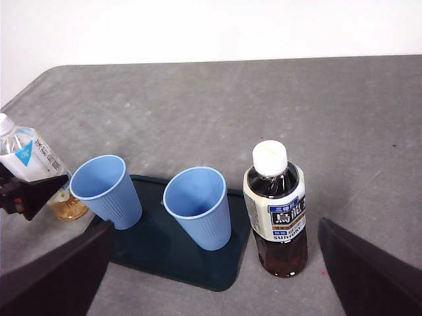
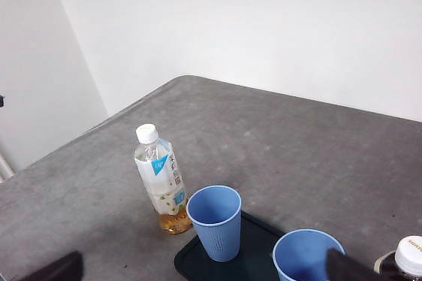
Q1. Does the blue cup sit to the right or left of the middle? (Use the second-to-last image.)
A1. left

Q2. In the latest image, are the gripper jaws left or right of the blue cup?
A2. left

